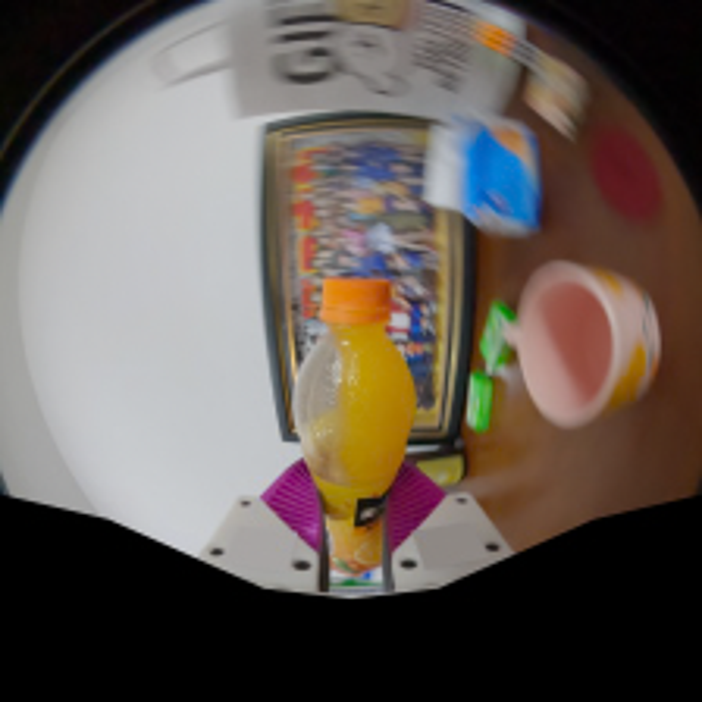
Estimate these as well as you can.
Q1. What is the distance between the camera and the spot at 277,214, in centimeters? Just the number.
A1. 41.0

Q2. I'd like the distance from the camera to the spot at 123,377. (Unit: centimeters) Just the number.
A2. 54.9

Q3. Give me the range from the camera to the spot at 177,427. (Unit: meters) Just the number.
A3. 0.591

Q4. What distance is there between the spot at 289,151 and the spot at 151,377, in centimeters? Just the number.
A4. 59.9

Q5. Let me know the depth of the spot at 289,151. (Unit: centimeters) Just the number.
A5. 37.7

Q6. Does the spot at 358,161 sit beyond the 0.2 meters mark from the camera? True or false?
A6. true

